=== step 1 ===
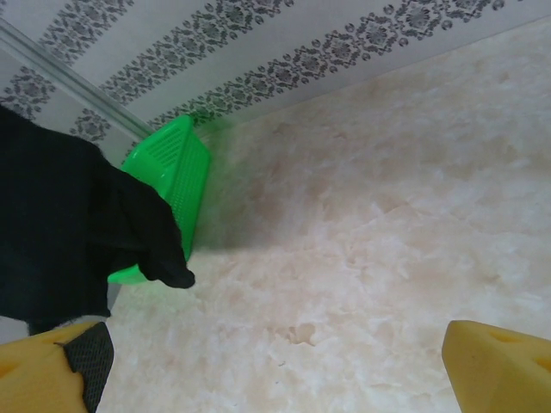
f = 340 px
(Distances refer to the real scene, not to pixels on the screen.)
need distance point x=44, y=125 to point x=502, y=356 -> around 34.8 inches
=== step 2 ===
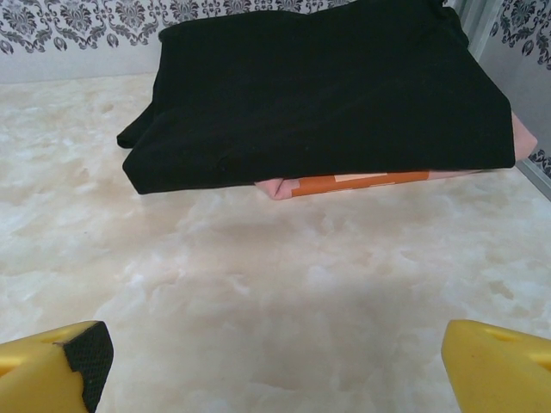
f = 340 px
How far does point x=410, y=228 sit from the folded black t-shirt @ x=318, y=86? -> around 5.8 inches
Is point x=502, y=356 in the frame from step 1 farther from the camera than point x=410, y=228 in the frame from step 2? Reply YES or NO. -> NO
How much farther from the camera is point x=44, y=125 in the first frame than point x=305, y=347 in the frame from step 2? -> 21.5 inches
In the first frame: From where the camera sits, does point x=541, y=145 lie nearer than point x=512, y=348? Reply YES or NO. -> NO
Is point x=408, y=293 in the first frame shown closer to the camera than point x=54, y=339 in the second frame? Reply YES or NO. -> NO
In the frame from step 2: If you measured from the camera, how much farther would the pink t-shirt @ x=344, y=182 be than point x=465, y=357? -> around 6.7 inches
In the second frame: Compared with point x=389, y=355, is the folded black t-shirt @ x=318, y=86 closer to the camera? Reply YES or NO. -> NO
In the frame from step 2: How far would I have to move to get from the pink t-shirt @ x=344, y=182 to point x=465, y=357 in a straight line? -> around 7.1 inches
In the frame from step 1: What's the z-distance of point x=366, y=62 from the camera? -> around 21.4 inches
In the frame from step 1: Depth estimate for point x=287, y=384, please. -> around 15.8 inches
